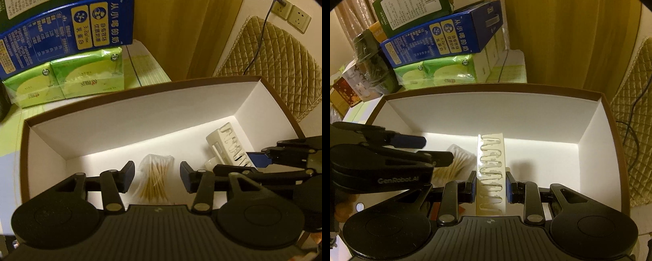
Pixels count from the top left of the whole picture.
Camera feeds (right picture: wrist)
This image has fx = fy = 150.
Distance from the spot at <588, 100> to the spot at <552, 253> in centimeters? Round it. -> Going straight from the spot at <552, 253> to the spot at <588, 100> covers 17 cm.
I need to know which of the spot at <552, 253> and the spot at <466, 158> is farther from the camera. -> When the spot at <552, 253> and the spot at <466, 158> are compared by camera distance, the farther is the spot at <466, 158>.
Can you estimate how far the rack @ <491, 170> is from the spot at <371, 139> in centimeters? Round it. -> Taking depth into account, the spot at <371, 139> and the rack @ <491, 170> are 14 cm apart.
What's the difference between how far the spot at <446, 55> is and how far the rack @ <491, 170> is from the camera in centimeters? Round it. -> Taking the rack @ <491, 170> as the reference, the spot at <446, 55> is farther away by 15 cm.
